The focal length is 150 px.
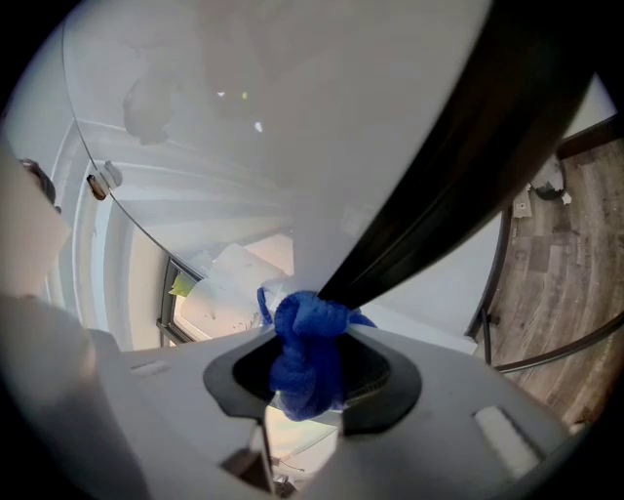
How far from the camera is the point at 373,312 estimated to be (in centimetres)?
40.8

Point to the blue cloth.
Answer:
(297, 366)
